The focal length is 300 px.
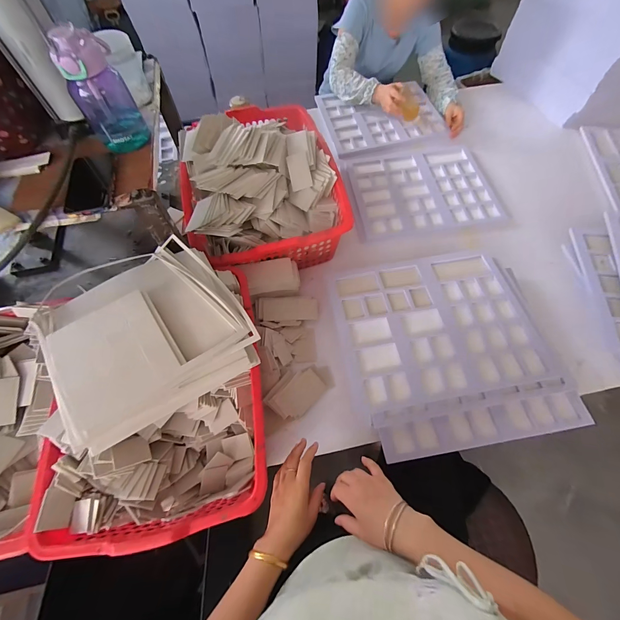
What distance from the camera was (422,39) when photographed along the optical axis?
3.782 ft

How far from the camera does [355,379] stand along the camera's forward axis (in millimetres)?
647

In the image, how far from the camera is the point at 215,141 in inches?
29.54

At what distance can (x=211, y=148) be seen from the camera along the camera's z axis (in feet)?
2.44

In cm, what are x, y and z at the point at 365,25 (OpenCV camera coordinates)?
(19.7, -101.6, 108.1)

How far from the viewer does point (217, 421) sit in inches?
22.19

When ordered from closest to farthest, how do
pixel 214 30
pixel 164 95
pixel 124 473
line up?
1. pixel 124 473
2. pixel 164 95
3. pixel 214 30

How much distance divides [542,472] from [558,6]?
1696 mm

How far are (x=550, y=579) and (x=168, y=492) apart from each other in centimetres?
139.3

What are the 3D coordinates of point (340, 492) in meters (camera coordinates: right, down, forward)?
(0.047, 0.279, 0.463)

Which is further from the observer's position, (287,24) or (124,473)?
(287,24)

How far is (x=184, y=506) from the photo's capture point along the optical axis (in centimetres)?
53.5

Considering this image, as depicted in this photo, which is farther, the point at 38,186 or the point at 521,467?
the point at 521,467

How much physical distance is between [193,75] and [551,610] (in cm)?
255.8

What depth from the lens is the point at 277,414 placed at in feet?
2.13

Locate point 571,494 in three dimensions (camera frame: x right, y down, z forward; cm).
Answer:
(104.0, 73.5, 120.3)

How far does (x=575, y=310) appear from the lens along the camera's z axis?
0.74 meters

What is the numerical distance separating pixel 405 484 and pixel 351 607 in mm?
446

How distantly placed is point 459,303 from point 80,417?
751 mm

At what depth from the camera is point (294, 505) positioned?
1.511 ft

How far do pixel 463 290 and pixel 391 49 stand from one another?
1.04 meters

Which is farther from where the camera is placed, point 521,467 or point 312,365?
point 521,467

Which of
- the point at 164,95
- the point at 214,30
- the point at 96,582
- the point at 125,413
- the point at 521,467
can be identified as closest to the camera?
the point at 125,413
